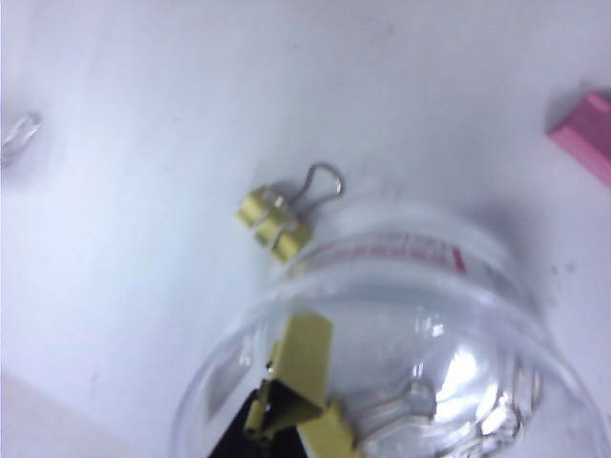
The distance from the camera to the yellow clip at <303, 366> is 4 inches.
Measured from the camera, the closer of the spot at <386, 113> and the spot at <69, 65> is the spot at <386, 113>.
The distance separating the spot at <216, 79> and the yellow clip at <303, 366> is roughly 4 inches.
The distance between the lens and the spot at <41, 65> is 7 inches.
